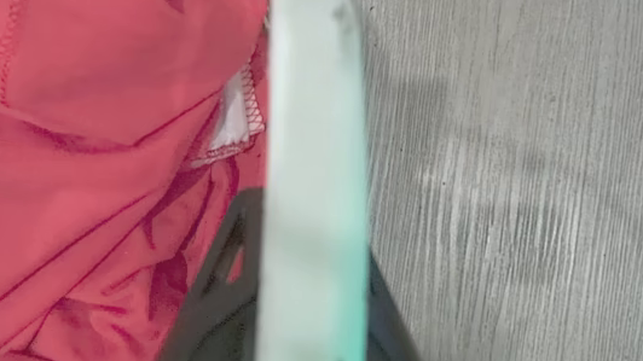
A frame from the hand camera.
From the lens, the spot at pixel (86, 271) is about 14.9 cm away.
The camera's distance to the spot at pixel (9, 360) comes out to 15.4 cm.
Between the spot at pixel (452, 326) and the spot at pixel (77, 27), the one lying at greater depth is the spot at pixel (452, 326).
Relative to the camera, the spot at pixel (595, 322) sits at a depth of 36.3 cm.
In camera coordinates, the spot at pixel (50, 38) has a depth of 11.2 cm.
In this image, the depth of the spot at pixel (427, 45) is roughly 36.2 cm.
